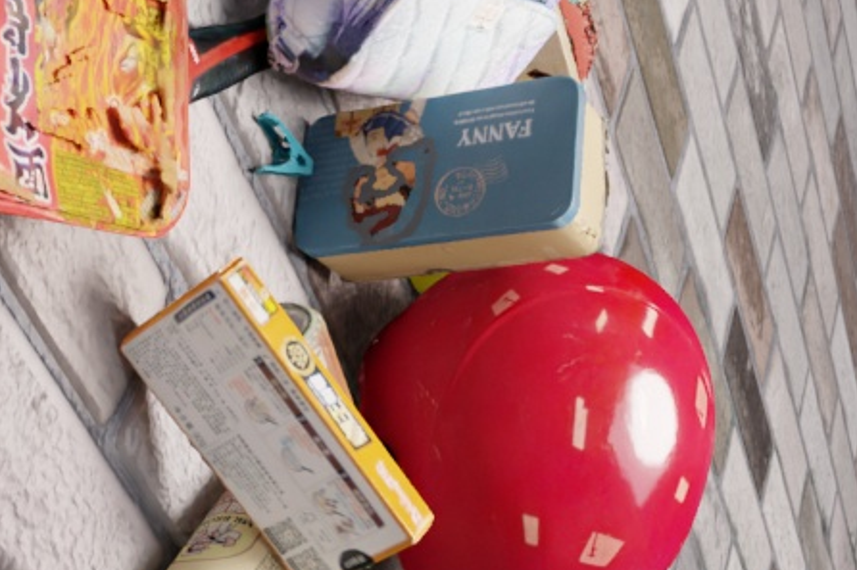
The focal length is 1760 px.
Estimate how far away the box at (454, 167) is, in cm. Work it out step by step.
Opposite edges: (260, 168), (600, 120)
Physical size parallel to the image plane ≈ 18.7 cm
Apparent size = sqrt((600 - 260)^2 + (168 - 120)^2) = 343 px
Distance = focal length * physical size / apparent size = 1760 * 18.7 / 343 = 96.0 cm
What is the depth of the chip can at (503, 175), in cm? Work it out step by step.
Opposite edges: (417, 188), (608, 186)
Physical size parallel to the image plane ≈ 12.6 cm
Apparent size = sqrt((608 - 417)^2 + (188 - 186)^2) = 191 px
Distance = focal length * physical size / apparent size = 1760 * 12.6 / 191 = 116.1 cm
